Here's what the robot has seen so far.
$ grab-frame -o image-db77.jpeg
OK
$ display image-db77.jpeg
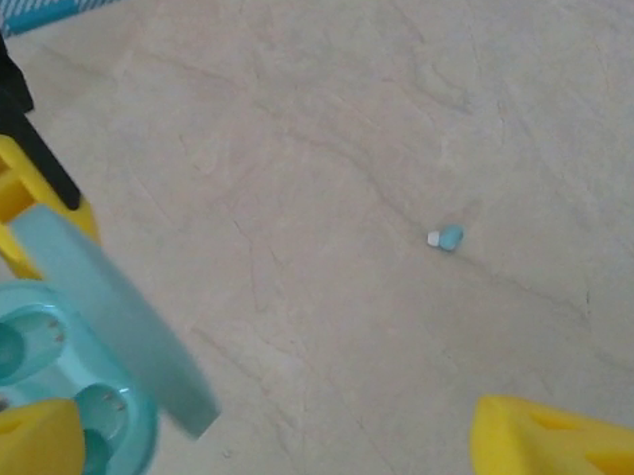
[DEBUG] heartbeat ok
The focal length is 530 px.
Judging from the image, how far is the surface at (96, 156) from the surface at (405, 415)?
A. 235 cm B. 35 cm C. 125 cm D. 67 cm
B

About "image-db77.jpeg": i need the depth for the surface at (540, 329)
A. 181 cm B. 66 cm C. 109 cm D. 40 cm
D

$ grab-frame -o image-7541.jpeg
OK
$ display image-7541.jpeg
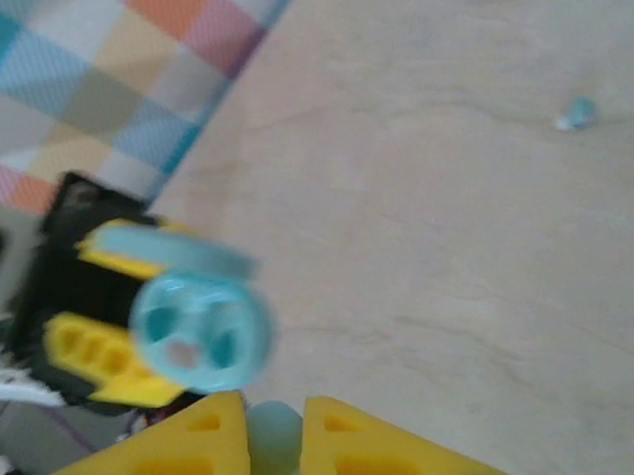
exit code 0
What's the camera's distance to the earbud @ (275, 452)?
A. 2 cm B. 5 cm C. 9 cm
C

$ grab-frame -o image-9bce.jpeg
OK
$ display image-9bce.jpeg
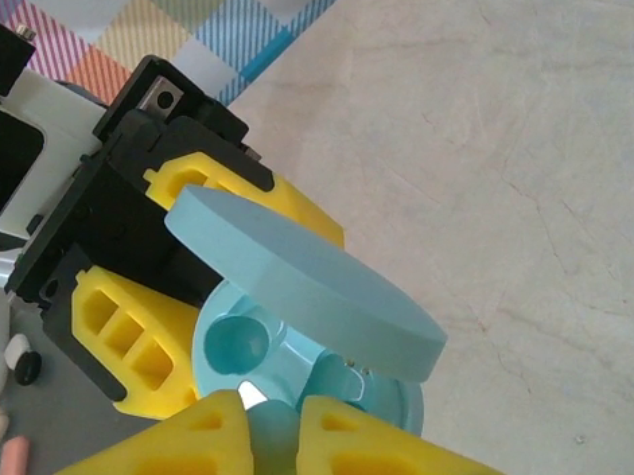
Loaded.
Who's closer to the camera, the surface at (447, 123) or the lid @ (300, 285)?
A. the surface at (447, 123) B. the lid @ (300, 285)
B

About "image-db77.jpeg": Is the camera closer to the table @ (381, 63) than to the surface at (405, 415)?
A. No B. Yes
A

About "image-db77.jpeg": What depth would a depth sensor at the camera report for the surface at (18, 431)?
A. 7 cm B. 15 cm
A

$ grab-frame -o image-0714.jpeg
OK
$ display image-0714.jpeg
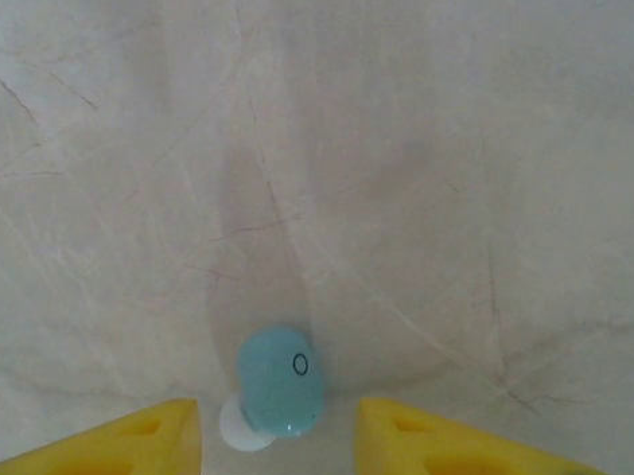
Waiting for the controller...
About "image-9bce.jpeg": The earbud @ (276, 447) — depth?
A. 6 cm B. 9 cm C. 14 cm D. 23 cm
B

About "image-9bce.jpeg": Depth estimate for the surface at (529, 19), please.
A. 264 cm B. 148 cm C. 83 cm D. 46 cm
D

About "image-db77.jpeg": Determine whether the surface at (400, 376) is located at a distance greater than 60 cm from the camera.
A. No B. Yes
A

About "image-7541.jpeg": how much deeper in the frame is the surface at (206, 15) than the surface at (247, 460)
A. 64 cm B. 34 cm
A

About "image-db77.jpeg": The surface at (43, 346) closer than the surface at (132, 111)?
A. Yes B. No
A

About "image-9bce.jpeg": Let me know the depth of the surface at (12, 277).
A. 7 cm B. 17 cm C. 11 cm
B

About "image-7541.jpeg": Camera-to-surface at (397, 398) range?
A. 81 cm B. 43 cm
B

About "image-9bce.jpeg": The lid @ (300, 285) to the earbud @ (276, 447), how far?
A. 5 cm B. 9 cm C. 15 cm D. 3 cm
D

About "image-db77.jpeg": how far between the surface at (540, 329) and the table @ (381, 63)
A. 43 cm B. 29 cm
B

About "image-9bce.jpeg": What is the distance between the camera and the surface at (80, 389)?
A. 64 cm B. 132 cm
A

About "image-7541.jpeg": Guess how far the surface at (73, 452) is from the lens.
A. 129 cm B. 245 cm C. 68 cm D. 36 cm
C

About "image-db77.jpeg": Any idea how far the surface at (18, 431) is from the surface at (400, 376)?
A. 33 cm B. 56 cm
A

